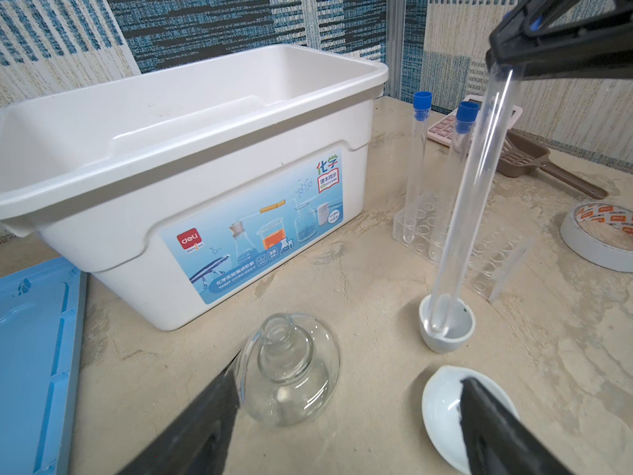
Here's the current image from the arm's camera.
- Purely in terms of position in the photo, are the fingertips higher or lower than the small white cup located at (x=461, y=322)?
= lower
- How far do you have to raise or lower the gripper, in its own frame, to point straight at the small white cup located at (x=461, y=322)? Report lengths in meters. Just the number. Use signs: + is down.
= 0.08
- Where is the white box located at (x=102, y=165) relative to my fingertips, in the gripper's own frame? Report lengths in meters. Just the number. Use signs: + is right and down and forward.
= -0.14, -0.05, 0.10
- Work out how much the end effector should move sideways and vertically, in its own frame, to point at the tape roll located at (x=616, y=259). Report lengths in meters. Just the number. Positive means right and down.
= 0.29, 0.06
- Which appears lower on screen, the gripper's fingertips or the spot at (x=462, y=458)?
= the spot at (x=462, y=458)
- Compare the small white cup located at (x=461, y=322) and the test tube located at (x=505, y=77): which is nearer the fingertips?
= test tube
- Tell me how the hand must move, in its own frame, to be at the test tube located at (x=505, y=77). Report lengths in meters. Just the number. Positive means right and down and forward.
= 0.08, -0.09, 0.08
